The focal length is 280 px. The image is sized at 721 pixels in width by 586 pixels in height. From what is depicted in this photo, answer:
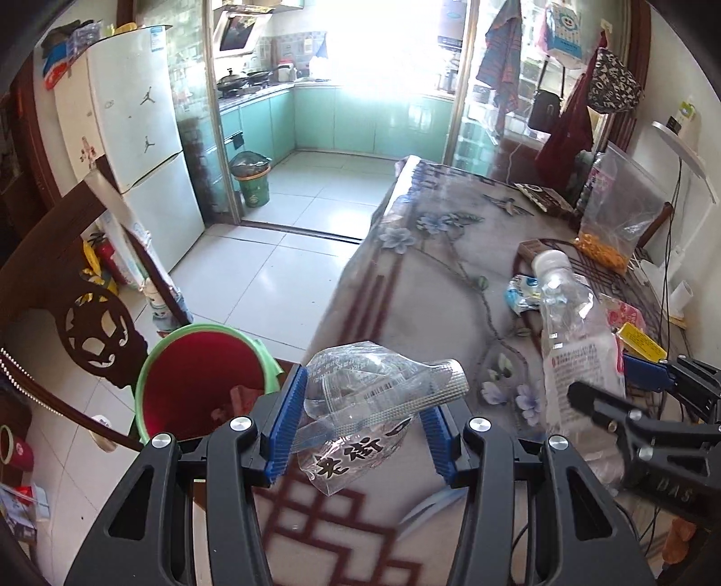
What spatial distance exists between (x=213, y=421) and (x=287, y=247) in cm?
121.0

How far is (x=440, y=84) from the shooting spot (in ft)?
6.263

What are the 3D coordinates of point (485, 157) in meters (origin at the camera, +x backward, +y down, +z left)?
(-1.028, -0.658, -0.556)

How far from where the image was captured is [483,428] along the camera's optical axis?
7.1 cm

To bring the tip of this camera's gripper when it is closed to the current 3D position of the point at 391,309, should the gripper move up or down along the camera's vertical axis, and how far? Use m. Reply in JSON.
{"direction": "up", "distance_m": 0.028}

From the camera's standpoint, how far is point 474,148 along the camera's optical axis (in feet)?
3.321

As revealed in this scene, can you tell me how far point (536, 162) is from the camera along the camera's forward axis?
866mm

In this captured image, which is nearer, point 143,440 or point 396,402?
point 396,402

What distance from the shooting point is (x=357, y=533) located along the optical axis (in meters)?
0.182

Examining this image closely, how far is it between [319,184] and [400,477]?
2.195 m

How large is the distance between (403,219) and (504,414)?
35.5cm

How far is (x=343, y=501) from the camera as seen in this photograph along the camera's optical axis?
0.203 meters

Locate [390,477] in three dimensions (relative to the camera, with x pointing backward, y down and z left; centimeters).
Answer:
(-22.0, 16.0, -2.7)

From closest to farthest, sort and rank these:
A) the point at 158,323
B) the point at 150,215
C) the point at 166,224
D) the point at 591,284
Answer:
the point at 591,284, the point at 158,323, the point at 150,215, the point at 166,224

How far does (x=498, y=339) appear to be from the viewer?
0.321m

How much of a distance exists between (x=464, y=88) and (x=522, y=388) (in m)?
1.121

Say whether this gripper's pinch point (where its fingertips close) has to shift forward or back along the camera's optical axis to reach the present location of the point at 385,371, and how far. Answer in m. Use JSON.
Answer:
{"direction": "back", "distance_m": 0.031}

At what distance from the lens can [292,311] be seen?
1.261 m

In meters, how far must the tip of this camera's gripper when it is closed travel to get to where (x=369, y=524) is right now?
0.172

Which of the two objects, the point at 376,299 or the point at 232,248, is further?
the point at 232,248

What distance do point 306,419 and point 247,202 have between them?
2.033 meters

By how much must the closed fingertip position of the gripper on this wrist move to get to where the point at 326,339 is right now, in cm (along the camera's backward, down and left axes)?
(-18.6, 0.6, 3.9)

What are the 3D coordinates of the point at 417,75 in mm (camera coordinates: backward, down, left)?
(-1927, -2166, -531)

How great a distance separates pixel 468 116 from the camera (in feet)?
2.963

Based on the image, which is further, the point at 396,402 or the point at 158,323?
the point at 158,323

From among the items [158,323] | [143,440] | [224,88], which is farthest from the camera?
[224,88]

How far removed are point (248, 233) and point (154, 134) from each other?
2.936 ft
